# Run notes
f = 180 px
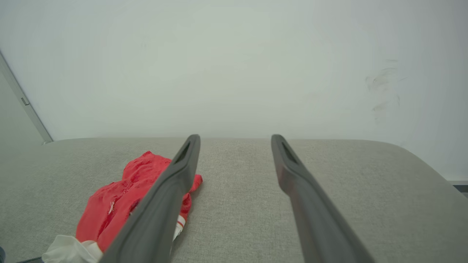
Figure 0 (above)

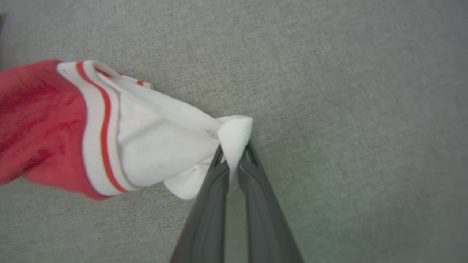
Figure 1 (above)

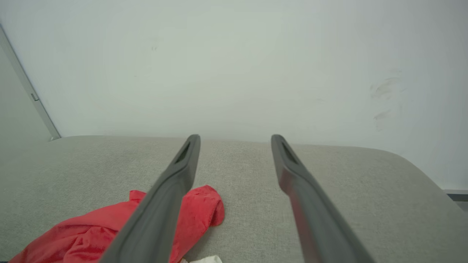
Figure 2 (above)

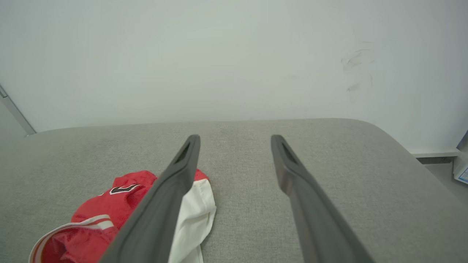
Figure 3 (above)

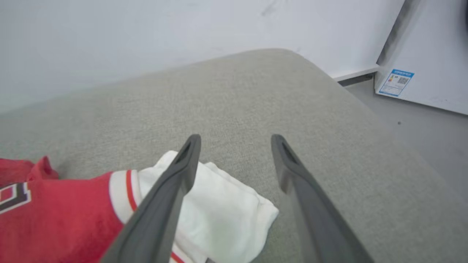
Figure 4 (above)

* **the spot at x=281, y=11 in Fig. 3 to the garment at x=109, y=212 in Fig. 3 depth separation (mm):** 293
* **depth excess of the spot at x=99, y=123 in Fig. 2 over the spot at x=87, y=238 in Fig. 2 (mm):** 575
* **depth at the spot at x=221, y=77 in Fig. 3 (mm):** 618
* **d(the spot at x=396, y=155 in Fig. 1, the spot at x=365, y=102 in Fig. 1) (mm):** 36
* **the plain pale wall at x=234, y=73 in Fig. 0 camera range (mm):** 578
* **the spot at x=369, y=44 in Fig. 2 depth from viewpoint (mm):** 495
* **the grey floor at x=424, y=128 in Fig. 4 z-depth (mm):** 652
